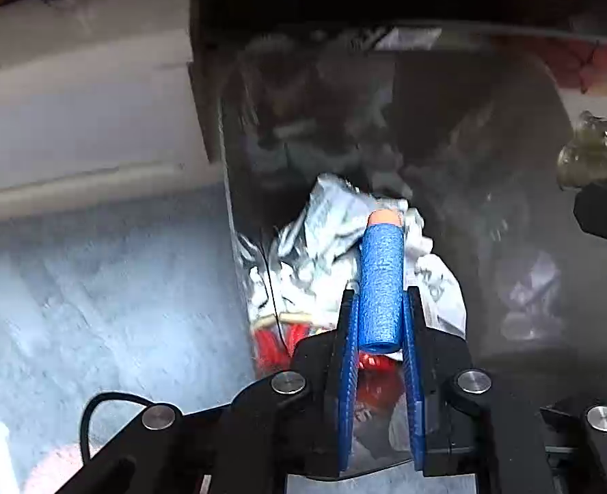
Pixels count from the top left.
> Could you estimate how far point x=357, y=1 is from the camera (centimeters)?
Roughly 22.5 cm
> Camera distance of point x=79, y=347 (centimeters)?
Roughly 36.8 cm
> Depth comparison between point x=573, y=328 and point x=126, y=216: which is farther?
Point x=126, y=216
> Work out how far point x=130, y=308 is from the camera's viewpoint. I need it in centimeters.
Roughly 38.1 cm
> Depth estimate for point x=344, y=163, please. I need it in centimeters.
Roughly 18.5 cm
